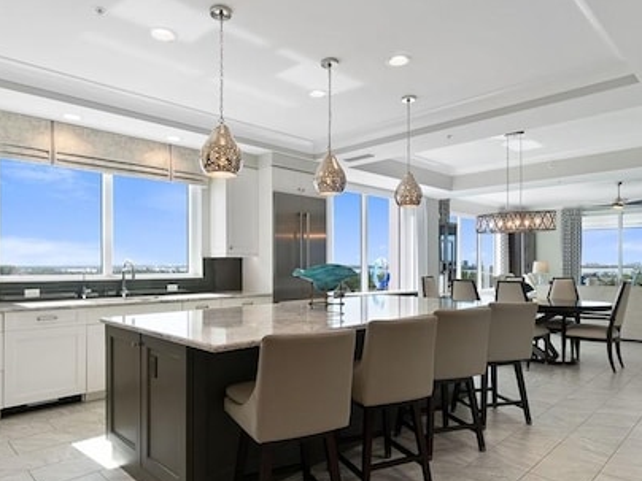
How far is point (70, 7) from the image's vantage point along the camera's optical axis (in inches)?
109

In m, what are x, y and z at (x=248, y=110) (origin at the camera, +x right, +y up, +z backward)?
(-0.71, 1.27, -4.60)

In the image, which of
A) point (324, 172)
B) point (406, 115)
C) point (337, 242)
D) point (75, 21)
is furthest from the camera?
point (337, 242)

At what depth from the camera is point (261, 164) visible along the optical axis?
577 centimetres

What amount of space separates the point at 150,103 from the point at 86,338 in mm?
2220

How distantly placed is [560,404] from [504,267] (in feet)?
28.5

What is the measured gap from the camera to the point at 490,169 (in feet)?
25.7

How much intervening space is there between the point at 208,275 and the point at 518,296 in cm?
396

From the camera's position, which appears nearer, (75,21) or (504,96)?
(75,21)

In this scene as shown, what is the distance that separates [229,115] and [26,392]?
10.2ft

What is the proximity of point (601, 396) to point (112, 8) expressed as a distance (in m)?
4.95

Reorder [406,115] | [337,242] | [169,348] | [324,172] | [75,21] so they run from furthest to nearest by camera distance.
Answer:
[337,242]
[406,115]
[324,172]
[75,21]
[169,348]

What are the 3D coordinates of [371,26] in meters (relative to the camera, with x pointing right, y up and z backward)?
(0.32, 1.35, -3.00)

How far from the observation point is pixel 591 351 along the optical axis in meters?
6.28

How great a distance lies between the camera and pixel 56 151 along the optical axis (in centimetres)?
438

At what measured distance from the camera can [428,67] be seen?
11.9 ft

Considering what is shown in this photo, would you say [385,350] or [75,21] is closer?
[385,350]

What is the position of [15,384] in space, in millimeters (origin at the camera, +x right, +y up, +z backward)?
(-2473, -1178, -3654)

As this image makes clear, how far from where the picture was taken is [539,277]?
378 inches

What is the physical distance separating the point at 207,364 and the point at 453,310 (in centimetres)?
153

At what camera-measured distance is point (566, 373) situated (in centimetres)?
501

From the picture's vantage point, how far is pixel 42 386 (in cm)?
379

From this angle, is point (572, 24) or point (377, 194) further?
point (377, 194)
